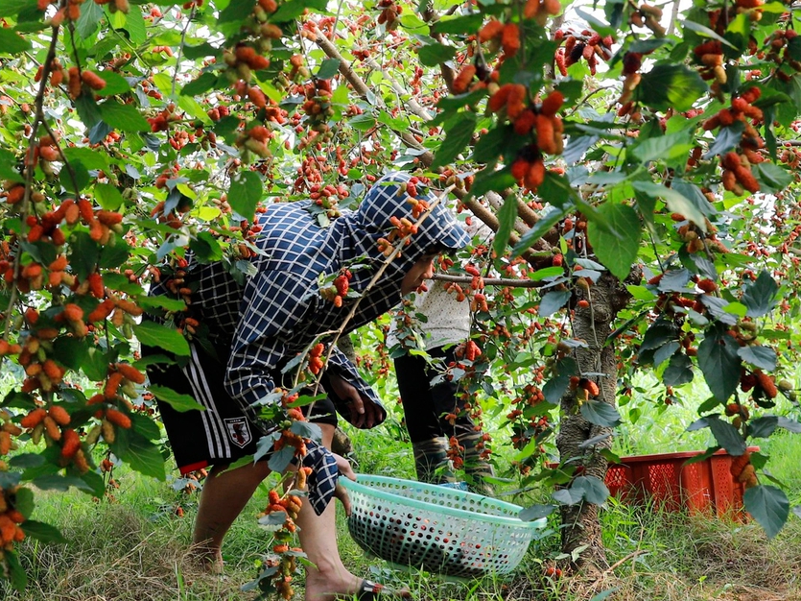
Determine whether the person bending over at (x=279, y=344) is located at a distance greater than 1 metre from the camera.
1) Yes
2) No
1
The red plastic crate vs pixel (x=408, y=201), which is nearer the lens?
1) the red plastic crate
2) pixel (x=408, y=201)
2
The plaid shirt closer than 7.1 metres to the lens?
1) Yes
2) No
1
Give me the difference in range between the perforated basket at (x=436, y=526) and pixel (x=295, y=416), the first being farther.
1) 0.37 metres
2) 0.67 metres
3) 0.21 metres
1
